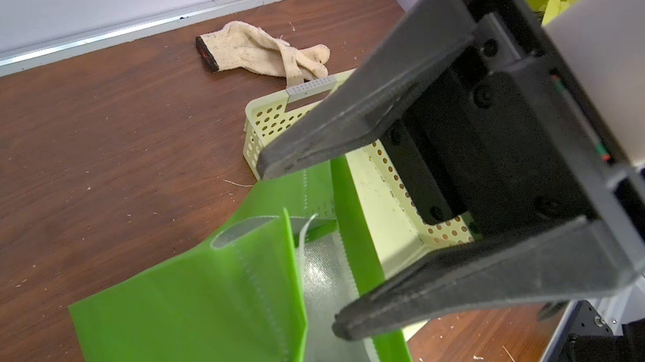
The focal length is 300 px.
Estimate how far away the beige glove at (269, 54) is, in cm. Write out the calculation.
Physical size ≈ 20.6 cm
Edges: (196, 40), (324, 66)
Size in the image = √((324 - 196)² + (66 - 40)²) = 131 px
Distance from the camera = focal length · physical size / size in the image = 300 · 20.6 / 131 = 47.2 cm
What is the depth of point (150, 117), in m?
0.397
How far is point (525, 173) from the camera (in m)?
0.101
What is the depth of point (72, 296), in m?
0.301
